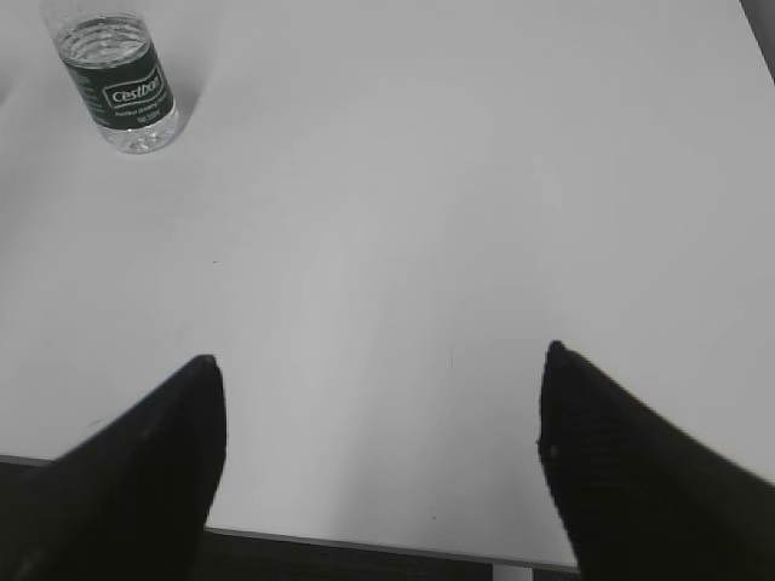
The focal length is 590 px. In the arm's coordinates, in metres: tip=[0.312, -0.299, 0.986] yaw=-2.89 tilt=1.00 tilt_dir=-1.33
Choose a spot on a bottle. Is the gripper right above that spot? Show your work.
Bottle: pixel (122, 81)
Going straight down, the gripper lands at: (373, 553)
Error right in the picture ≈ -0.167 m
Error up in the picture ≈ 0.283 m
Picture right, in the arm's axes = (cos(yaw), sin(yaw)) = (cos(-2.89), sin(-2.89)) = (-0.969, -0.249)
Picture up, in the arm's axes = (-sin(yaw), cos(yaw)) = (0.249, -0.969)
Move = error right * picture right + error up * picture up = -0.167 * (-0.969, -0.249) + 0.283 * (0.249, -0.969) = (0.232, -0.233) m
Goal = tip + move = (0.312, -0.299) + (0.232, -0.233) = (0.544, -0.532) m
Length of the move = sqrt(0.232^2 + (-0.233)^2) = 0.329 m
Lined up (within 0.02 m)? 0.329 >= 0.02, so no
